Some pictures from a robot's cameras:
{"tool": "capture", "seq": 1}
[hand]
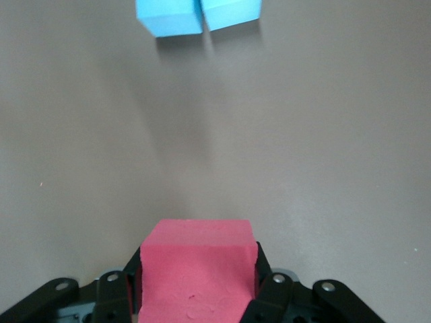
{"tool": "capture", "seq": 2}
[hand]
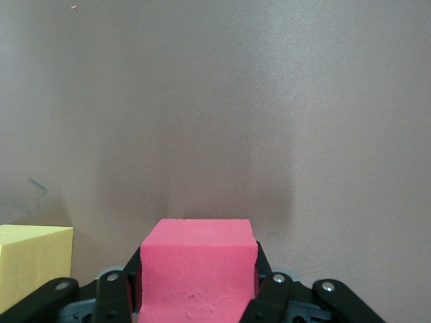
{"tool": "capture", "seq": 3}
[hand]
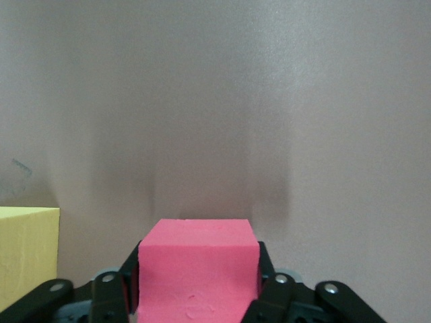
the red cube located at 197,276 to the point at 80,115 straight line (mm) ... 156
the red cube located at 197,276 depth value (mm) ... 127
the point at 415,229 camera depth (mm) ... 177
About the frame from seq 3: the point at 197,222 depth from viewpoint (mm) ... 177
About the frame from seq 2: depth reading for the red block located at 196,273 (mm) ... 132
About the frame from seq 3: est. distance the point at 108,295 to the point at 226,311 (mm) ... 59
